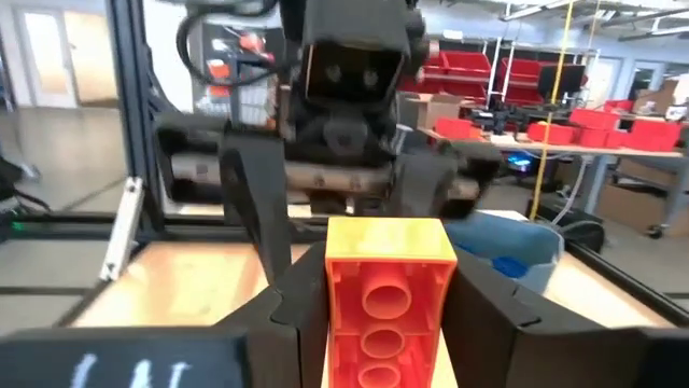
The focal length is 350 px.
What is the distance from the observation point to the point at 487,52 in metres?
3.895

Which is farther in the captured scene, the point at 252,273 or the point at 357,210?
the point at 252,273

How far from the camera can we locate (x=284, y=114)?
18.3cm

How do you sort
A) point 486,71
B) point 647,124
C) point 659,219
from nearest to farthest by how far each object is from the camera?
point 647,124
point 659,219
point 486,71

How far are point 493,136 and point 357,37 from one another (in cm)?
261.6

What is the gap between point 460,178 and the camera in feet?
0.658

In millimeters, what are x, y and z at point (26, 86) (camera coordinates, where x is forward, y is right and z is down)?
(3912, -3625, -1226)

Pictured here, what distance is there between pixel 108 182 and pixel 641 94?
4.906 m

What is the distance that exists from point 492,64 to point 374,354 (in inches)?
169.50

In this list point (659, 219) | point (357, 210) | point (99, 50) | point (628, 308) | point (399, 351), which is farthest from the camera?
point (99, 50)

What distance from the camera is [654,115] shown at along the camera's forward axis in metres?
2.800

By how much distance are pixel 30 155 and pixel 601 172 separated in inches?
205.41

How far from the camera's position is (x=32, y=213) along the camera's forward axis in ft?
1.874

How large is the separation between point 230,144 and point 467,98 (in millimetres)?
3993

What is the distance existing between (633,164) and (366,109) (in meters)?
3.772

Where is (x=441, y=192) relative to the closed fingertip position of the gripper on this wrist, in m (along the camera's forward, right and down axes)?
(0.070, 0.038, -0.020)

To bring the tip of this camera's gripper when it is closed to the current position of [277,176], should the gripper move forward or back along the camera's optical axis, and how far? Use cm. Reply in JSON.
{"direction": "forward", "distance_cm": 4.8}

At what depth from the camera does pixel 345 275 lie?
83 mm

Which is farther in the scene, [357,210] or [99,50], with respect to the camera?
[99,50]

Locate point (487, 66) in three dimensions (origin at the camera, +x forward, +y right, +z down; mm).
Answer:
(3690, 1498, -1371)

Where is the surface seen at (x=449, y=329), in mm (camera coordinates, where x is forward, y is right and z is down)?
(87, 26, 33)

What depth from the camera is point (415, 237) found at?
3.53 inches

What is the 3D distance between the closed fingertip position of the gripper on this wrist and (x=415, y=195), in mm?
69

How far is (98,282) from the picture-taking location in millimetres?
446

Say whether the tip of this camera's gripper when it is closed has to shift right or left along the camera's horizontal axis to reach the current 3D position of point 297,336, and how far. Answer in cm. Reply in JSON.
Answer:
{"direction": "left", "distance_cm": 1.9}

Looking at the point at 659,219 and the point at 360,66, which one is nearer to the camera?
the point at 360,66

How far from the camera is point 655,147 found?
8.034ft
